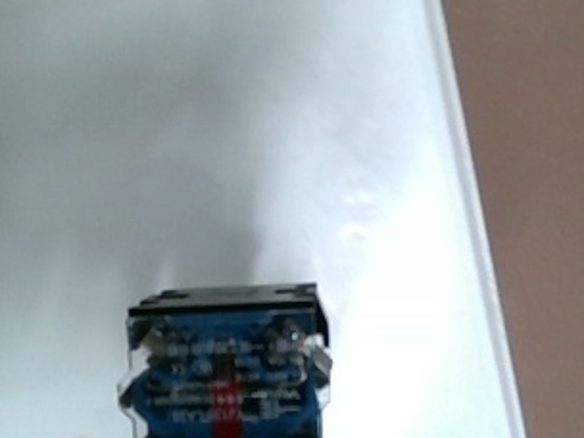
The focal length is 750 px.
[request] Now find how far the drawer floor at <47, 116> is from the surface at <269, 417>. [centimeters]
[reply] approx 13.3 cm
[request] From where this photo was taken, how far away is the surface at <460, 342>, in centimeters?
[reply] About 23.2 cm.
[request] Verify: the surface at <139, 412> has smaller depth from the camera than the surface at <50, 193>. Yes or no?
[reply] yes
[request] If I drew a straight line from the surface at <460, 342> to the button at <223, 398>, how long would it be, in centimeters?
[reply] approx 12.3 cm
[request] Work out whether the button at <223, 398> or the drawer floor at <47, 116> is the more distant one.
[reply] Looks like the drawer floor.
